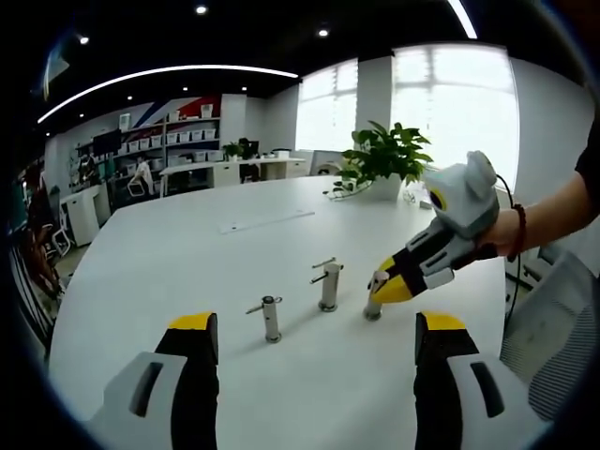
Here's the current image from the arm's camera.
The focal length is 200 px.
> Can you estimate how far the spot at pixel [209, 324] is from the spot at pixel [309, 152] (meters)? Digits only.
4.13
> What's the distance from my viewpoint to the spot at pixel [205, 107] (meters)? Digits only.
3.77
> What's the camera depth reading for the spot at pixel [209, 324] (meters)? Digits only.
0.08
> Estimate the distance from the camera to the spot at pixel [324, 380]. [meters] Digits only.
0.15
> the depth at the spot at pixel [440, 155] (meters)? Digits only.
1.96
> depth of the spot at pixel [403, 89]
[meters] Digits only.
2.05
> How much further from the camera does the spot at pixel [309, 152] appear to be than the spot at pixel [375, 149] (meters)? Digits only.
3.11
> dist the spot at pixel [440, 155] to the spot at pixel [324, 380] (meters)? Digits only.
2.61
